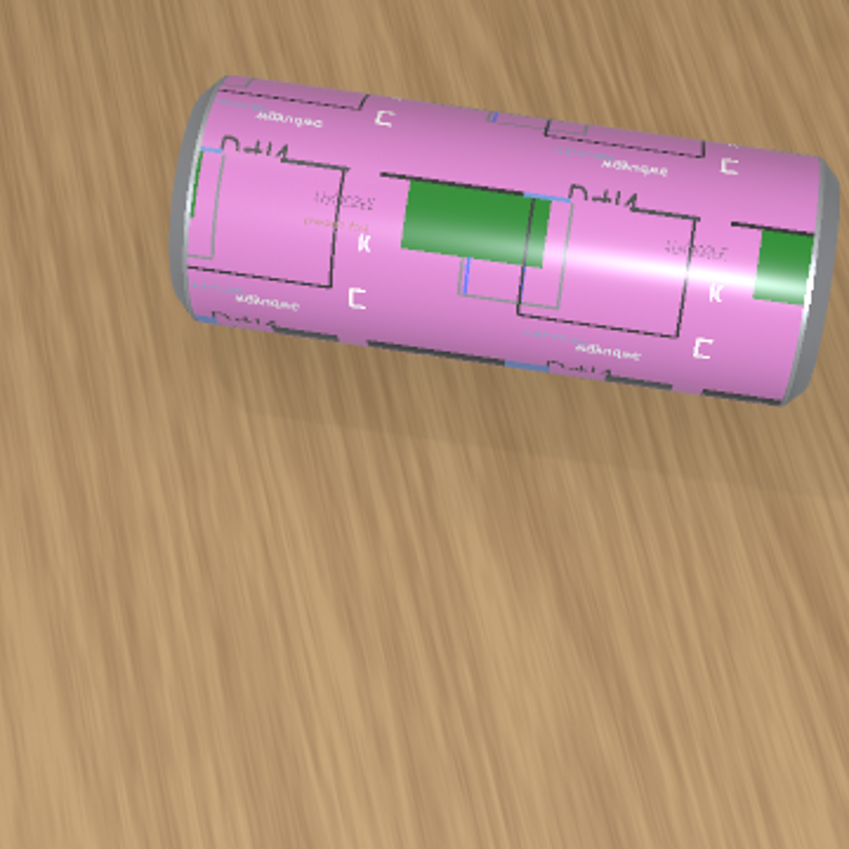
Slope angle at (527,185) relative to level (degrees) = 2
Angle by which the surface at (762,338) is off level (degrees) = 56
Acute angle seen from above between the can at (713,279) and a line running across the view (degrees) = 10
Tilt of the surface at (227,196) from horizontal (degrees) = 27
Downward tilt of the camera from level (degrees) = 67
